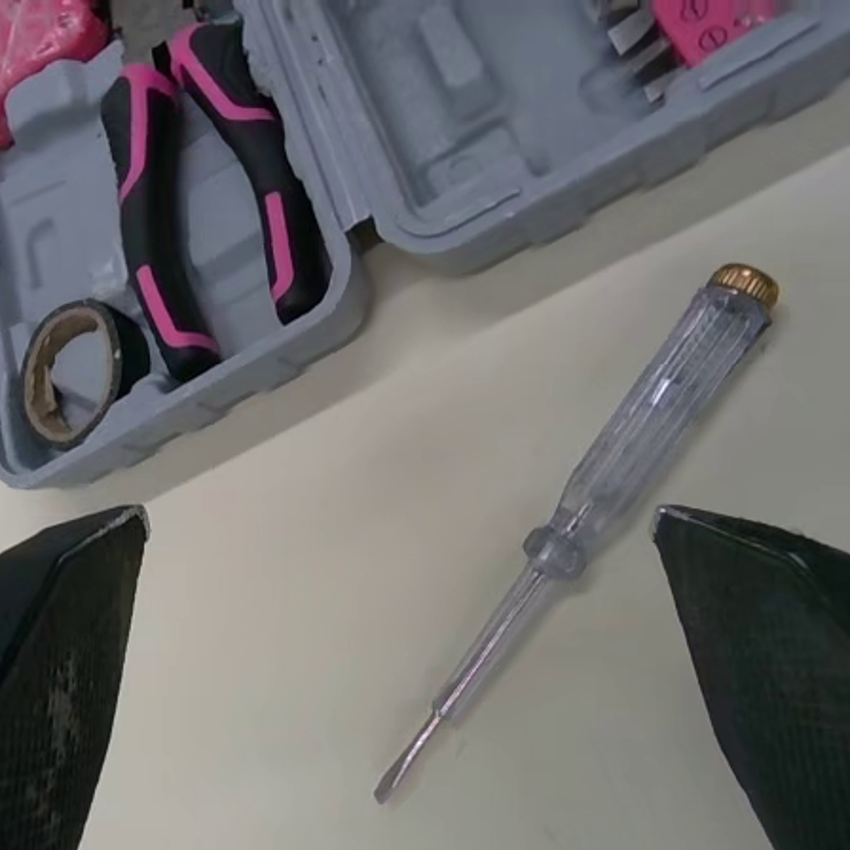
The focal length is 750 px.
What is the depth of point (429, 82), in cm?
17.7
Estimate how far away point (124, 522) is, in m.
0.093
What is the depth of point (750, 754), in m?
0.080
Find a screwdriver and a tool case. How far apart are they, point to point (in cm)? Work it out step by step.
Screwdriver: at (727, 314), depth ≈ 14.1 cm
Tool case: at (471, 128), depth ≈ 17.0 cm
Gap across the image ≈ 6.5 cm
Depth gap = 17.0 − 14.1 = 2.9 cm
Straight-line distance = √(gap across the image² + depth gap²) = √(6.5² + 2.9²) = 7.1 cm
